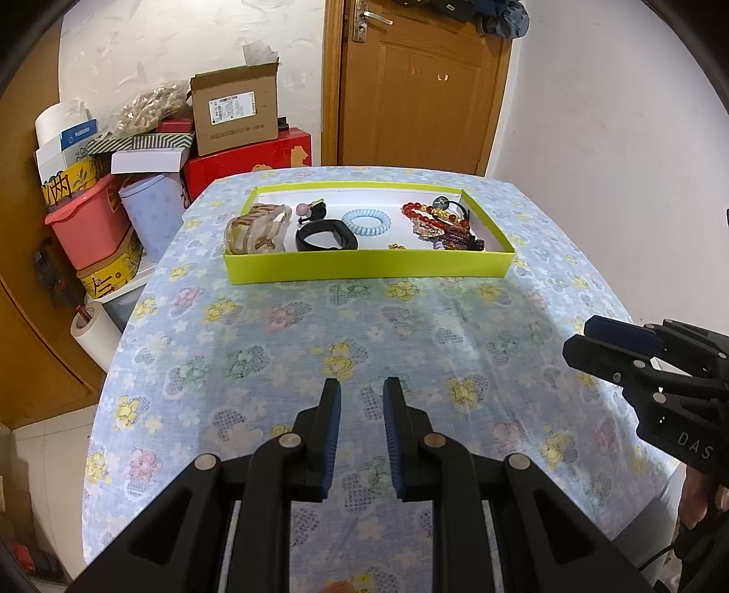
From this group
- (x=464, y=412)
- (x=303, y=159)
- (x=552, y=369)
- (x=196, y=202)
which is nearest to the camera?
(x=464, y=412)

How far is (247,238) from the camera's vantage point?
20.8 cm

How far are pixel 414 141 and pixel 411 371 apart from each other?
1.139 m

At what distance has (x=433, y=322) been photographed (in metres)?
0.222

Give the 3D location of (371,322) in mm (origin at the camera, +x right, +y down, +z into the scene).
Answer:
(8, 7, 218)

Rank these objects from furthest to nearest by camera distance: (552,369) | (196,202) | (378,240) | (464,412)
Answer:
1. (196,202)
2. (378,240)
3. (552,369)
4. (464,412)

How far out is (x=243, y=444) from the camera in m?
0.148

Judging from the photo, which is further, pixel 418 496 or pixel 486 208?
pixel 486 208

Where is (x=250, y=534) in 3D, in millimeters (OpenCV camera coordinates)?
(-24, 47, 43)

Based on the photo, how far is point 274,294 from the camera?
23.2 centimetres

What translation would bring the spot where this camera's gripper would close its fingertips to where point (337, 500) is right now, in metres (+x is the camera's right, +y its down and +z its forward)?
(-0.012, 0.070, 0.000)

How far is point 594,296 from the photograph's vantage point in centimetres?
26.7

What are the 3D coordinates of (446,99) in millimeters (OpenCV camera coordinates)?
(366, -913, 901)

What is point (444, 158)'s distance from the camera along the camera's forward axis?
1.136m

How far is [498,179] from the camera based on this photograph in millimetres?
1317

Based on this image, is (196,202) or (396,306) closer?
(396,306)

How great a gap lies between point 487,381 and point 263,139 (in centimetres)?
83.2

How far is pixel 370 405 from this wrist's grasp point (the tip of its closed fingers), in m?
0.049

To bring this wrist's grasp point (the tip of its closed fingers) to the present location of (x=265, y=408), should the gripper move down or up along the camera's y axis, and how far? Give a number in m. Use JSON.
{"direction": "down", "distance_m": 0.026}

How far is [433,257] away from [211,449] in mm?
230

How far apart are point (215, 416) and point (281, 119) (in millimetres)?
962

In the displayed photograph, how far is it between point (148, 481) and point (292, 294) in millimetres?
189

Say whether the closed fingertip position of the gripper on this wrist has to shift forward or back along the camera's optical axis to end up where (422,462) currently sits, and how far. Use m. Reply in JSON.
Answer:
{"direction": "back", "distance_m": 0.058}

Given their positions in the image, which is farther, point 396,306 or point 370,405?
point 396,306

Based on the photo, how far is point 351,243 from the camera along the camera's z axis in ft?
0.851

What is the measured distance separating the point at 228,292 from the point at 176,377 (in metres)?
0.092

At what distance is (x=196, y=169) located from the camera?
24.17 inches
